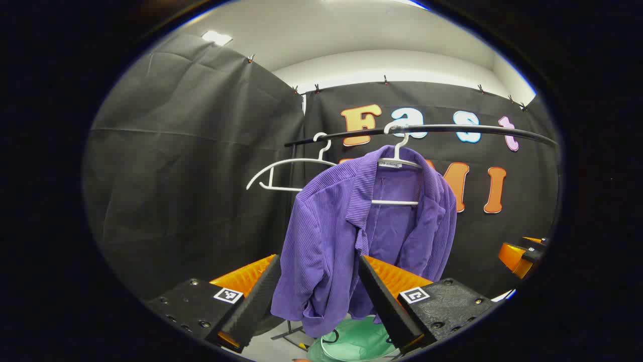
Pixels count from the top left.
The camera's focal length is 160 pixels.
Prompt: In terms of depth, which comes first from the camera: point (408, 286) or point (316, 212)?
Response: Point (408, 286).

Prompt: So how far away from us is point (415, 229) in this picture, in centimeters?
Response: 30.1 cm.

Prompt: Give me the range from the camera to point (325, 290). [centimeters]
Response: 27.1 cm.

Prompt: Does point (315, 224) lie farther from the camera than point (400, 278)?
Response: Yes.

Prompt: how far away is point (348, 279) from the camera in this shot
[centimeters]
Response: 26.8 cm.

